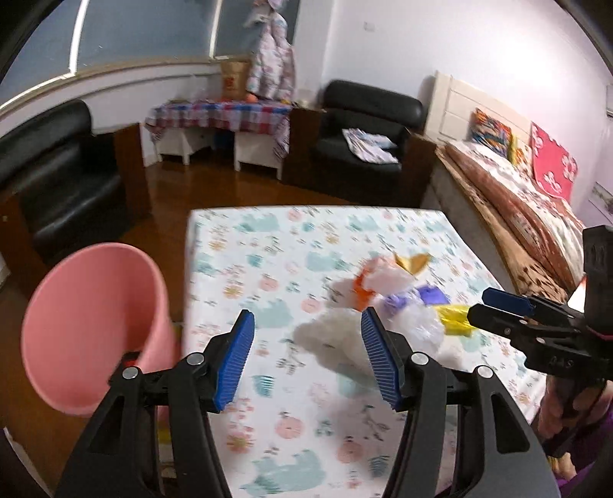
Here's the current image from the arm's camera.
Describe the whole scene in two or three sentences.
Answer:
A room with a dark wooden floor has a table with a patterned top in the middle, holding a pile of crumpled white, purple, orange and yellow items. Black gripper fingers reach in from the bottom, and a hand holds another black device at the right. Around the table are a pink tub, black armchairs and a bed with a patterned cover.
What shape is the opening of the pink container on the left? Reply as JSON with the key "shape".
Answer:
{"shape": "round"}
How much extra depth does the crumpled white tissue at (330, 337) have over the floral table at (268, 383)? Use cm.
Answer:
4.8 cm
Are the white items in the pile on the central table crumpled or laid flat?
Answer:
Crumpled
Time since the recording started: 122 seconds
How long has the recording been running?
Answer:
122 seconds
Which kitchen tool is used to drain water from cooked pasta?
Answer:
A colander
